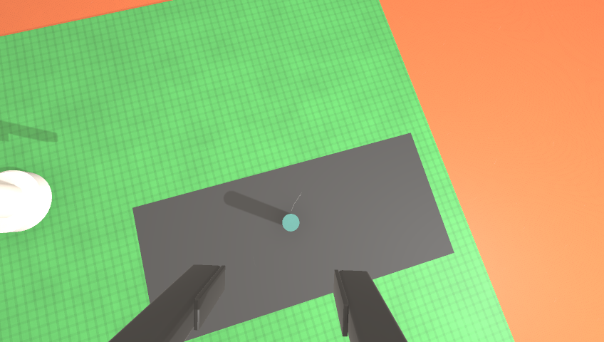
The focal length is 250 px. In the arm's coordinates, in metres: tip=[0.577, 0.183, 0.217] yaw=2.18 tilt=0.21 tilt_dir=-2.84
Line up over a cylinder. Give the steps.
Cylinder: at (290, 222)
Where the gripper would land: (284, 231)
Offset right in the picture ≈ 0.007 m
Offset up in the picture ≈ 0.017 m
Picture right, in the arm's axes = (cos(yaw), sin(yaw)) = (cos(2.18), sin(2.18)) = (-0.572, 0.820)
Picture up, in the arm's axes = (-sin(yaw), cos(yaw)) = (-0.820, -0.572)
Move = offset right × picture right + offset up × picture up = 0.007 × (-0.572, 0.820) + 0.017 × (-0.820, -0.572) = (-0.018, -0.004) m
New position = tip + move = (0.577, 0.183) + (-0.018, -0.004) = (0.559, 0.179) m
Length of the move = √((-0.018)² + (-0.004)²) = 0.018 m
Lined up before the move (within 0.02 m)? 0.018 < 0.02, so yes
